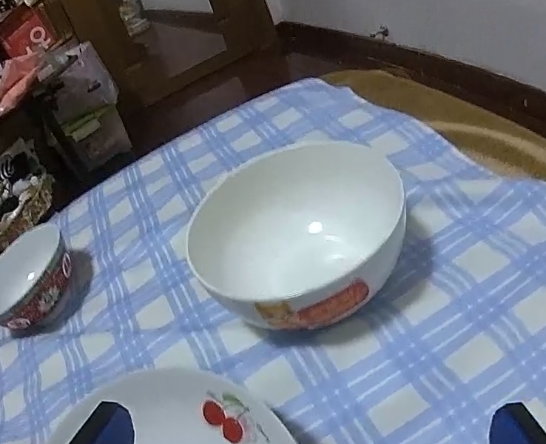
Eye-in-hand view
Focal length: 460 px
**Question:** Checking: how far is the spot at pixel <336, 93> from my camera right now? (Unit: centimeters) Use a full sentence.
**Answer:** The spot at pixel <336, 93> lies at roughly 51.8 cm from the camera.

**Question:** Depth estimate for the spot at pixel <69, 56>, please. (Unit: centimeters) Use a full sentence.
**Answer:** The distance from the camera to the spot at pixel <69, 56> is 129.4 cm.

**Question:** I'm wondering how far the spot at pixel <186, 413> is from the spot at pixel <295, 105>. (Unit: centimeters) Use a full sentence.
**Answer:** The spot at pixel <295, 105> and the spot at pixel <186, 413> are 36.2 cm apart.

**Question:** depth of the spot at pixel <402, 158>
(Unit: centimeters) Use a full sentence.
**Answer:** The estimated depth of the spot at pixel <402, 158> from the camera is 38.6 cm.

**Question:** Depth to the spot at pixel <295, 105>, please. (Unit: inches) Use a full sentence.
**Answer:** Seen from the camera, the spot at pixel <295, 105> lies at a depth of 19.7 in.

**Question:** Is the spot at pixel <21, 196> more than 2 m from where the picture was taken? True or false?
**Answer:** false

